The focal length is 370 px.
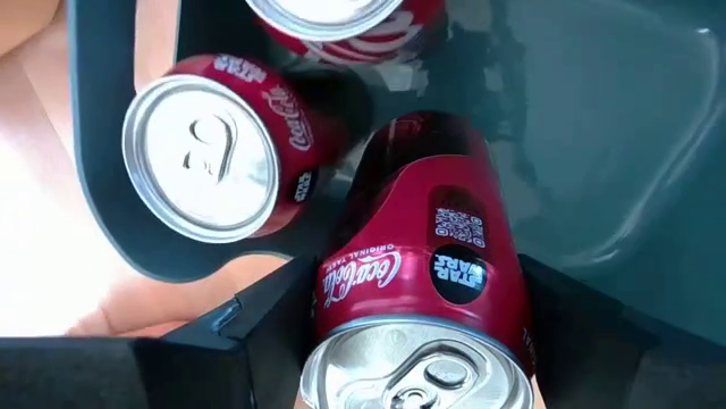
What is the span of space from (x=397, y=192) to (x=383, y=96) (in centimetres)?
13.3

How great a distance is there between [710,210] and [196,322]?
23.0 centimetres

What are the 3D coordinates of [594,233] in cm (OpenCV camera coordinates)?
(14.0, 1.6, 22.3)

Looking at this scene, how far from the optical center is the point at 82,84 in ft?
0.370

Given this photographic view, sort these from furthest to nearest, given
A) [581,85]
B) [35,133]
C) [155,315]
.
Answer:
[155,315], [35,133], [581,85]

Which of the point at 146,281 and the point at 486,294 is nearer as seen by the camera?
the point at 486,294

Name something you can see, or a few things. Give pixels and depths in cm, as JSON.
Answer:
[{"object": "red can", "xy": [422, 273], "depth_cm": 7.6}]

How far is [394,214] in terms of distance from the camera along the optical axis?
0.295ft

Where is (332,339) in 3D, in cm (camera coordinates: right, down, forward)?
(-0.7, 2.7, 7.7)

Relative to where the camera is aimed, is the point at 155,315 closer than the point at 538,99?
No

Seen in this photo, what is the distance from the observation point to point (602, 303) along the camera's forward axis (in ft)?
0.237

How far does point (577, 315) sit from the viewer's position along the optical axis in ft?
0.231

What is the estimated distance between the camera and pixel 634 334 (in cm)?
6.0

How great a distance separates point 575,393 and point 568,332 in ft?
0.039

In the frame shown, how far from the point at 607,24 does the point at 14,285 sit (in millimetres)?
496

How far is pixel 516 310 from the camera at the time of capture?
7.9 centimetres

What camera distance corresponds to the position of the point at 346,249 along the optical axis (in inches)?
3.46

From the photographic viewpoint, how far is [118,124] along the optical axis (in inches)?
5.05
